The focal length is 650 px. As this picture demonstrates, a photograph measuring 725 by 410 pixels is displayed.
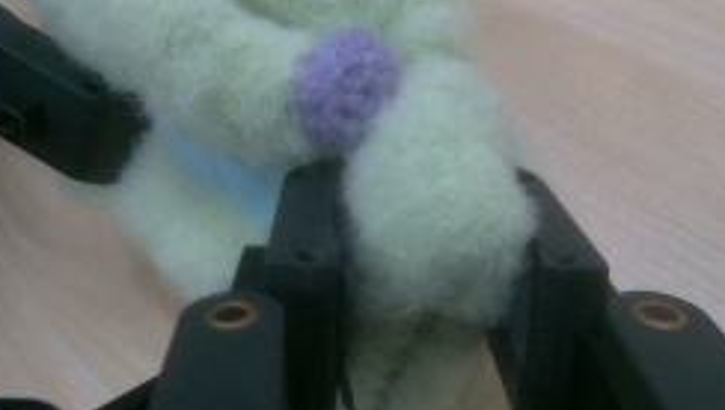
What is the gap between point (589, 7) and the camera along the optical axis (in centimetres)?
16.4

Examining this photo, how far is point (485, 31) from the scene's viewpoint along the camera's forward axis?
173 millimetres

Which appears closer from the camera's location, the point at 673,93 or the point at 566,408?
the point at 566,408

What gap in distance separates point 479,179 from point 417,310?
0.062 ft

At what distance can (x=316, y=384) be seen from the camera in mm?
76

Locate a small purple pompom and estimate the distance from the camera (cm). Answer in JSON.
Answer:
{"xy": [346, 84], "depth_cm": 9.1}

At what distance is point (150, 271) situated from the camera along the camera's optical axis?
0.176m

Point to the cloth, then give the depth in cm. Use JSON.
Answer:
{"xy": [209, 46], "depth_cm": 9.2}

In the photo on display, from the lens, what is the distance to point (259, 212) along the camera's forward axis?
0.112m

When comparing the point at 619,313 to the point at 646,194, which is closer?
the point at 619,313

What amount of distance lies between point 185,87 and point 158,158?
0.100 ft

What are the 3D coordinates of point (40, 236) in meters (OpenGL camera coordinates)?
(-0.100, -0.010, -0.198)

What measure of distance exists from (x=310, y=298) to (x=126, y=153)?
59mm

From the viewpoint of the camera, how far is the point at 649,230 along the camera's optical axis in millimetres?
133

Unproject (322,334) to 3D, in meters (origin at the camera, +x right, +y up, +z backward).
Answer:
(-0.005, -0.015, -0.074)

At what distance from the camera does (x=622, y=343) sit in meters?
0.067

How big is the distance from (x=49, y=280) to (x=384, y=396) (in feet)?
0.438

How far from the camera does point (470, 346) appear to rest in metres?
0.092
